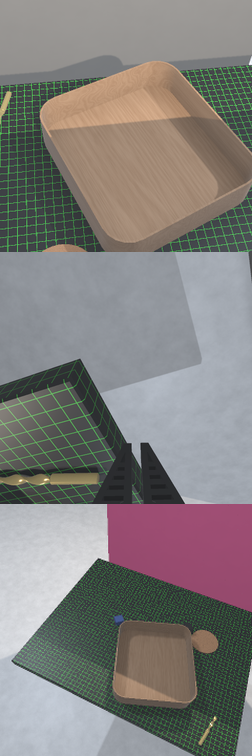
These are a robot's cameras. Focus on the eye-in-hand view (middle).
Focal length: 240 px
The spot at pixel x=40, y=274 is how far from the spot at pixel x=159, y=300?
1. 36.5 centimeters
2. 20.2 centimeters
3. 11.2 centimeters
1.
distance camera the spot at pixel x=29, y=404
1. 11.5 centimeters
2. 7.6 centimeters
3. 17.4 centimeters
3.
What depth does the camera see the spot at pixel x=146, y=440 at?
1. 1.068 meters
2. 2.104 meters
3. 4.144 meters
1.
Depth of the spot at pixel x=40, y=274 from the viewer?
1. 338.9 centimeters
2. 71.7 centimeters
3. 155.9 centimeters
2.
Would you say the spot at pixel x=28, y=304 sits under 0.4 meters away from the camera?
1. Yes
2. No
2.
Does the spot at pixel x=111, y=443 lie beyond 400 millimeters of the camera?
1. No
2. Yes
1.
